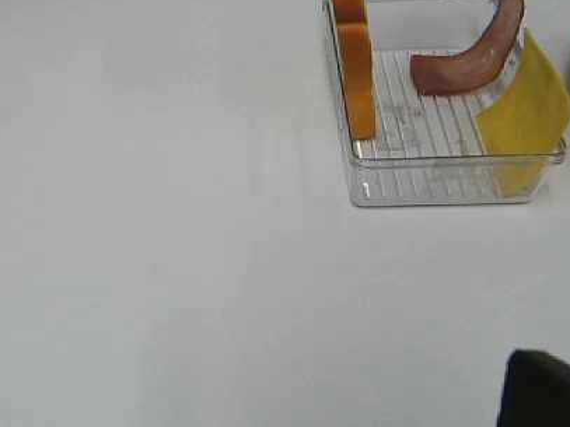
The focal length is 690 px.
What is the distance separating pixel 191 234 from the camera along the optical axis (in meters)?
0.455

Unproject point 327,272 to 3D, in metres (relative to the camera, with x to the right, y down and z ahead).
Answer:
(0.026, 0.037, 0.439)

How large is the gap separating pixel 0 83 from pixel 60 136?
0.089m

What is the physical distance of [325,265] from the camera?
44.3 centimetres

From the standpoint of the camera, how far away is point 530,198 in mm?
482

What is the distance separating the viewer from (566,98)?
440mm

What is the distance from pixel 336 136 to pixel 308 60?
0.092m

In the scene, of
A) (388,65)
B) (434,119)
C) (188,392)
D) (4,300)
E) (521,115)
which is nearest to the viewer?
(188,392)

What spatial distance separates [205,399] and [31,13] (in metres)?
0.419

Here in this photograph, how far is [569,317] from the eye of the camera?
42.6 cm

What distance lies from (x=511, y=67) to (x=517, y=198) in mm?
104

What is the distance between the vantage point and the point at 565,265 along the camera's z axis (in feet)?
1.480

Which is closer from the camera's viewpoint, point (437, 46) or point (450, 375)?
point (450, 375)

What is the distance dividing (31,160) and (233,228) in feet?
0.537

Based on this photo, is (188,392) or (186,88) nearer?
(188,392)

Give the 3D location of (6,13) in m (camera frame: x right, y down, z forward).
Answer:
(-0.254, -0.183, 0.617)

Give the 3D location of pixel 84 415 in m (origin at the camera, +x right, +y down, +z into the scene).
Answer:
(-0.109, 0.110, 0.368)

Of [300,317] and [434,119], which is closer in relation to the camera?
[300,317]

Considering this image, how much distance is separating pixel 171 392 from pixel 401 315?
14.3cm

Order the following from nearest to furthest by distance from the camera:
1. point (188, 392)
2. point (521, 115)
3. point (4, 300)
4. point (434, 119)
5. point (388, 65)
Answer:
point (188, 392) → point (4, 300) → point (521, 115) → point (434, 119) → point (388, 65)

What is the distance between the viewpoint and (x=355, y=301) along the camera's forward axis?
16.74 inches

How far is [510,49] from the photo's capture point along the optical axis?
20.40 inches

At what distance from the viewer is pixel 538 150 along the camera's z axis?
467mm
